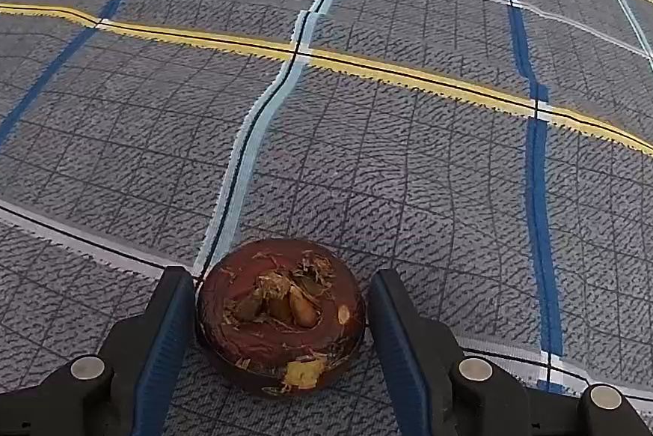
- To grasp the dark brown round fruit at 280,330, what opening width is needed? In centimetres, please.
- 4.1 centimetres
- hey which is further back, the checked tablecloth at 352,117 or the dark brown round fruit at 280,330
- the checked tablecloth
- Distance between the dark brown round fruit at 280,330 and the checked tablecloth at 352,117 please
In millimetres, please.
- 96 millimetres
